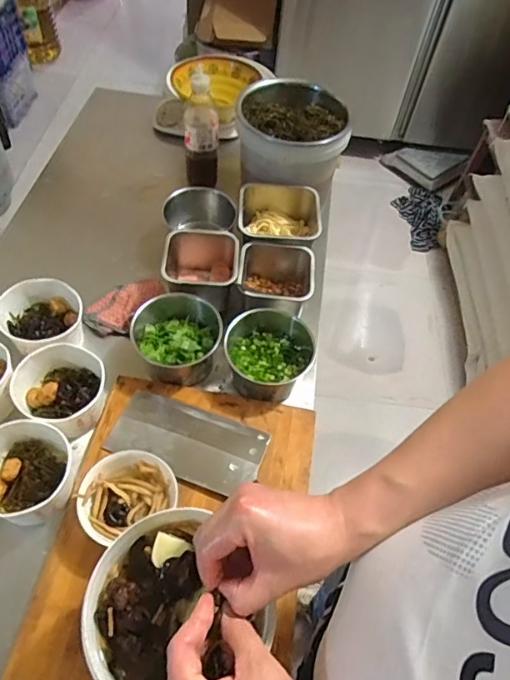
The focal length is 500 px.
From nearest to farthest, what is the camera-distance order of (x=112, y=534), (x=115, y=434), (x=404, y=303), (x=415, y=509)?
(x=415, y=509), (x=112, y=534), (x=115, y=434), (x=404, y=303)

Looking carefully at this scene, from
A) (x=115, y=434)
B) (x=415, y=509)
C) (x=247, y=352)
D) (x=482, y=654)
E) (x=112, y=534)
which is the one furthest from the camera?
(x=247, y=352)

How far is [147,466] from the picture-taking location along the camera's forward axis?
0.637m

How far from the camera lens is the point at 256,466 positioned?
0.674 meters

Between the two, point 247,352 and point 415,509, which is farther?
point 247,352

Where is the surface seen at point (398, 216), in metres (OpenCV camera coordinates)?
(0.680, -0.586, 2.370)

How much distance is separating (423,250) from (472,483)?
79.93 inches

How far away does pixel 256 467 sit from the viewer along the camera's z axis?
67.2 cm

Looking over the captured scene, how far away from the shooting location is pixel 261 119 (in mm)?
877

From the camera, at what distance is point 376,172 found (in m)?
2.515

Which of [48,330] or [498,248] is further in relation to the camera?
[498,248]

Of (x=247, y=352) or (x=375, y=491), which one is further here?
(x=247, y=352)

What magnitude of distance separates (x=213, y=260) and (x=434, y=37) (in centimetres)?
184.1

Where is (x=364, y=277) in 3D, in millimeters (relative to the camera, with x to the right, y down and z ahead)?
(471, -267, 2152)

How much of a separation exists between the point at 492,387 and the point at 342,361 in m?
1.454

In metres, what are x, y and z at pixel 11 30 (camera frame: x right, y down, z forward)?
(-1.057, -1.343, 2.172)

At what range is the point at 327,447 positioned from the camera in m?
1.695

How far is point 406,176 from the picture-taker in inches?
99.36

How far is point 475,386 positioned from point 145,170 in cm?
114.2

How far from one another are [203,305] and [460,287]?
1.599m

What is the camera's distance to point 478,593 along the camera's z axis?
272 millimetres

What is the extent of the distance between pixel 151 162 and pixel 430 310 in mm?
1278

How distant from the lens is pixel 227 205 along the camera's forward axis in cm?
93.9
